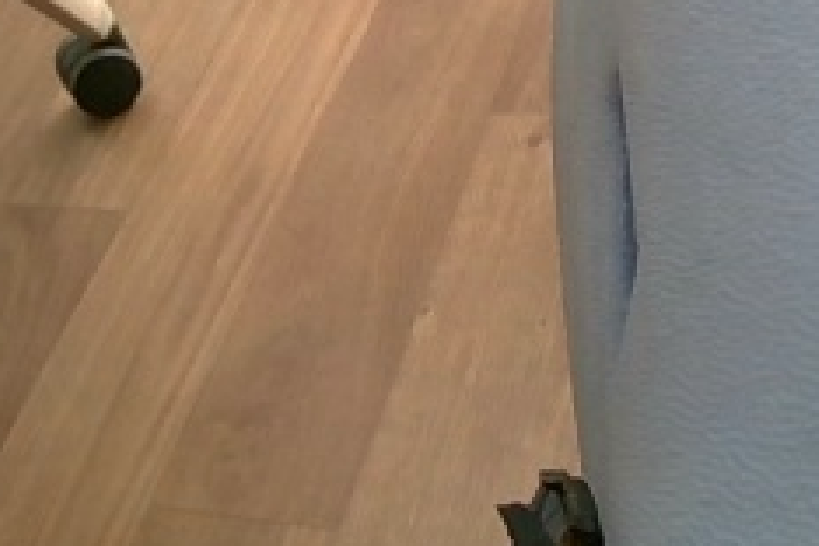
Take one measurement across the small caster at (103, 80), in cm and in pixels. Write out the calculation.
Real span ≈ 5.9 cm
Endpoints: (82, 37), (121, 115)
Span in the image = √((121 − 82)² + (115 − 37)²) = 87 px
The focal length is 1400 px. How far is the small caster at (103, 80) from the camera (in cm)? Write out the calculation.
Distance from the camera = focal length × real span ÷ span in the image = 1400 × 5.9 ÷ 87 = 94.9 cm
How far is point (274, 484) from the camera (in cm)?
72.0
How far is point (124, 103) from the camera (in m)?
0.960
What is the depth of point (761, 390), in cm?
6.9
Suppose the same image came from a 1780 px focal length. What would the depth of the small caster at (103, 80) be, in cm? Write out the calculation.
Distance from the camera = focal length × real span ÷ span in the image = 1780 × 5.9 ÷ 87 = 120.7 cm
